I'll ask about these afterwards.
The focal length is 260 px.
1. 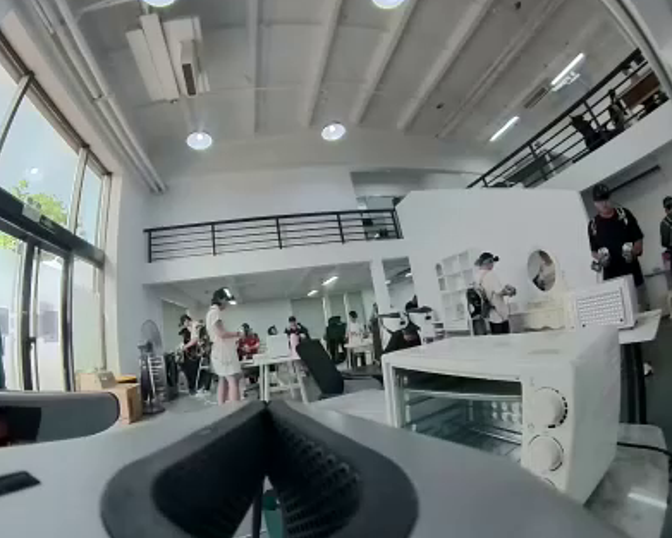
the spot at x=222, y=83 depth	4.17 m
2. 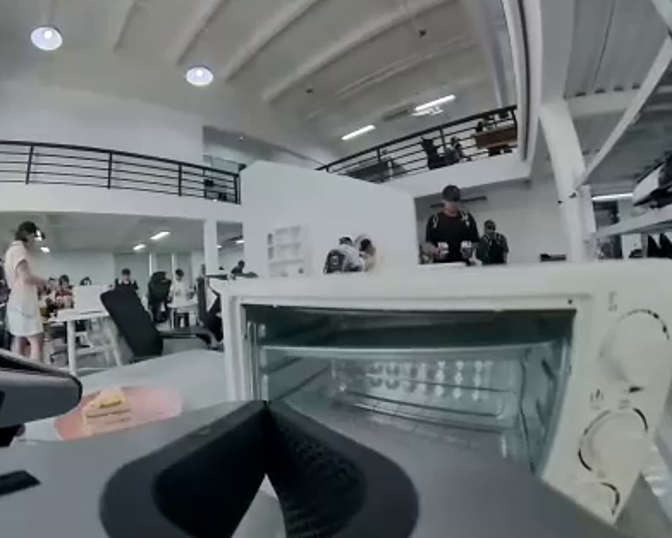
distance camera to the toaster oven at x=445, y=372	0.41 m
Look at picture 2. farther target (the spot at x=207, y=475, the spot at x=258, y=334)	the spot at x=258, y=334
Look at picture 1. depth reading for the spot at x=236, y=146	5.84 m
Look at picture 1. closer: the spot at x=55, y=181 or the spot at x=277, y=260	the spot at x=55, y=181
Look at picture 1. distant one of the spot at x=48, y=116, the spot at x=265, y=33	the spot at x=265, y=33
